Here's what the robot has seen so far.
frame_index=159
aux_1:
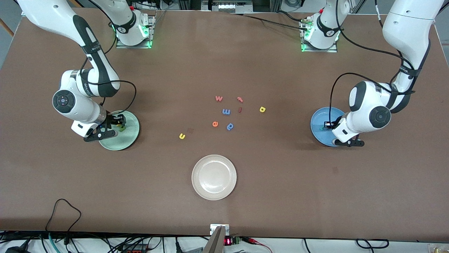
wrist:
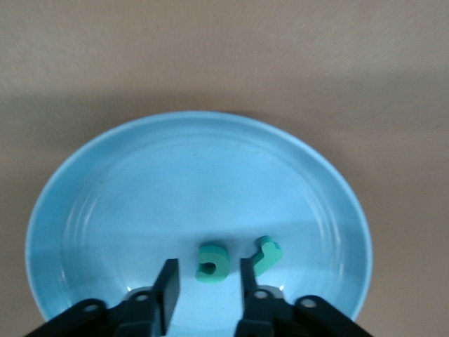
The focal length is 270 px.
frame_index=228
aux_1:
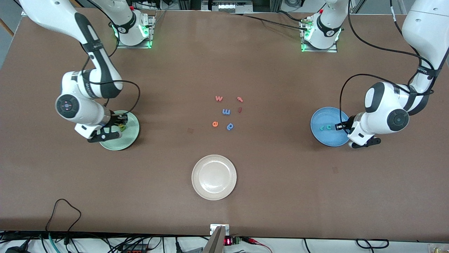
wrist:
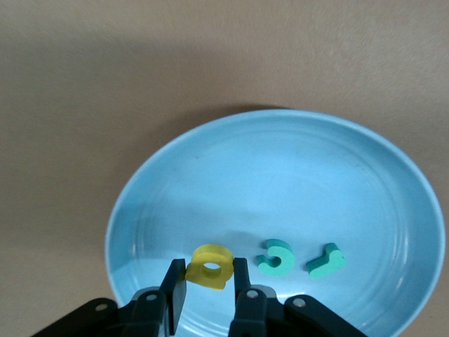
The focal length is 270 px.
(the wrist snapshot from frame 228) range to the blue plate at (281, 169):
159 millimetres
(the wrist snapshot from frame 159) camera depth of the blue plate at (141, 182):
159 millimetres
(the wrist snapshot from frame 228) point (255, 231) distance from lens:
176 millimetres
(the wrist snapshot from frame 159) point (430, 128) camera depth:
157 millimetres
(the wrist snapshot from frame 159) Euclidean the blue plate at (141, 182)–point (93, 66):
67 millimetres
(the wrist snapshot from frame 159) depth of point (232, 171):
158 millimetres
